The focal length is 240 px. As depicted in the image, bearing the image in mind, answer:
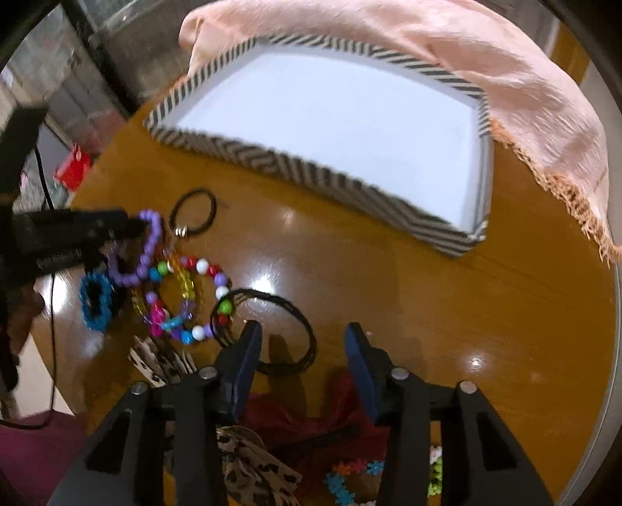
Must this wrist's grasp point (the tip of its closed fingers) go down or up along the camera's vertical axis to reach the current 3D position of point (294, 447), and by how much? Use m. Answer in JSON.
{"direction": "down", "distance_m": 0.066}

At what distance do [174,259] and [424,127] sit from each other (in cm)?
25.1

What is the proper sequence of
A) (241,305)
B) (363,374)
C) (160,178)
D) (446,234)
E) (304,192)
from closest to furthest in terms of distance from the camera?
(363,374)
(446,234)
(241,305)
(304,192)
(160,178)

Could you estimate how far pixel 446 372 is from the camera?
125mm

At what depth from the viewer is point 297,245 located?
16.2 cm

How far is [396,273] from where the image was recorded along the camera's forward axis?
149 mm

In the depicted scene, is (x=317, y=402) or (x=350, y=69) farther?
(x=350, y=69)

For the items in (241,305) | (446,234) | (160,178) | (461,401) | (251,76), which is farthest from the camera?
(251,76)

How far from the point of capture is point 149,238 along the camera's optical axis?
16.3 centimetres

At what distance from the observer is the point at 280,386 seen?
0.442 feet

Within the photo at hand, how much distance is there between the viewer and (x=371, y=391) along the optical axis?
0.07 meters

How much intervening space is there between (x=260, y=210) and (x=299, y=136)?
81 millimetres

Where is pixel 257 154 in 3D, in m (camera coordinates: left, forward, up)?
(0.031, 0.157, 0.080)

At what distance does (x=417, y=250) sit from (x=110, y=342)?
263 mm

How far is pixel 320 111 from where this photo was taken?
19.8 cm

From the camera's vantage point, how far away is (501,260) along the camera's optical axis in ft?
0.47

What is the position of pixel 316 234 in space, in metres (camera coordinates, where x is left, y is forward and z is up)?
(-0.011, 0.163, 0.021)

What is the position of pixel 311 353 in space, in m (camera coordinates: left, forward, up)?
(-0.007, 0.137, -0.052)

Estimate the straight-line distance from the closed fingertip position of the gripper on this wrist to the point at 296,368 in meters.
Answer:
0.03

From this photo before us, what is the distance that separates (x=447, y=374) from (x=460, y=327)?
0.03m

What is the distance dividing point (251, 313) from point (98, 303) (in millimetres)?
140

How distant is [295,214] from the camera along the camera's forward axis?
0.556ft

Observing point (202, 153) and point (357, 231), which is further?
point (202, 153)

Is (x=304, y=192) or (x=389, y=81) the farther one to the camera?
(x=389, y=81)

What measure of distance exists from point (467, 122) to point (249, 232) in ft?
0.85

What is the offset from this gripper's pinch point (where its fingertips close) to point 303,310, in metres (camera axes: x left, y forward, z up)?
(-0.001, 0.019, 0.009)

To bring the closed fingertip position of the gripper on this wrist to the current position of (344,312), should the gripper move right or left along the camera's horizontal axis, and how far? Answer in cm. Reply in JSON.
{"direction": "right", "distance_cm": 2.6}
